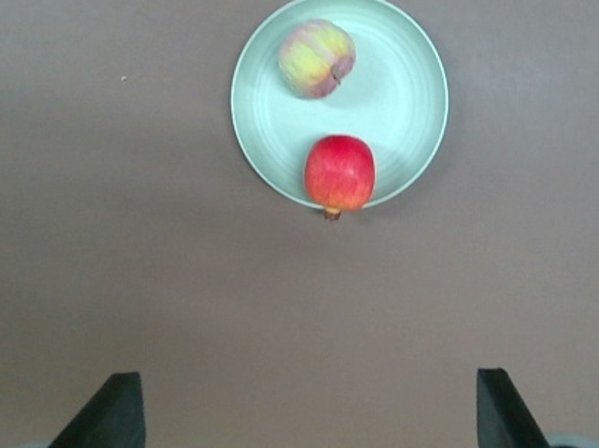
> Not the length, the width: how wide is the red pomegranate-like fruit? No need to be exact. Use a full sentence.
The real width of the red pomegranate-like fruit is roughly 3 inches.
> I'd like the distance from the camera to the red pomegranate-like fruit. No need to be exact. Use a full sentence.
From the viewpoint of this photo, the red pomegranate-like fruit is 22 inches away.
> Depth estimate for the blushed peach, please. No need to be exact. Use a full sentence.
The estimated depth of the blushed peach from the camera is 21 inches.
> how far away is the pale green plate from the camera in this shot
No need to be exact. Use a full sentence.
By my estimate, the pale green plate is 24 inches from the camera.
